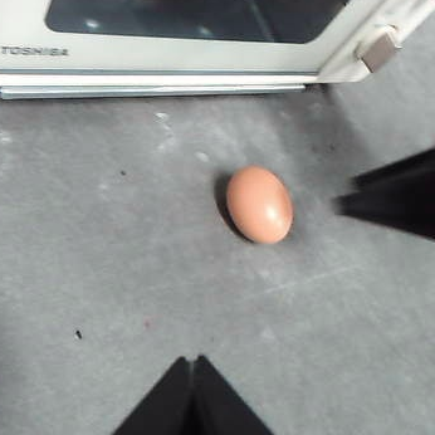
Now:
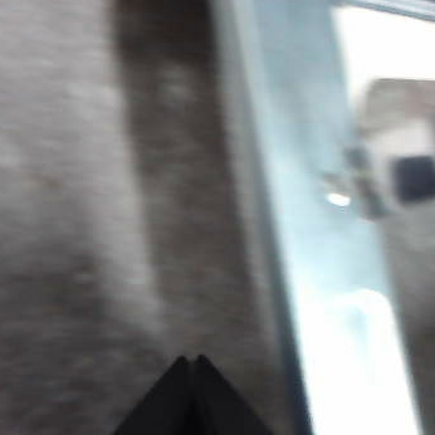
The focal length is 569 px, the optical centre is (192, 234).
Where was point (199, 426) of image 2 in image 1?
on the gripper
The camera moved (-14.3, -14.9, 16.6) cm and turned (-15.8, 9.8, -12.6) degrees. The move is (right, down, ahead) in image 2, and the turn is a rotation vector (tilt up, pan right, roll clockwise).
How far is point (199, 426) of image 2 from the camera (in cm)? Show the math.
In image 1: it moves with the camera, so can't triangulate
Estimated depth ≈ 10.2 cm
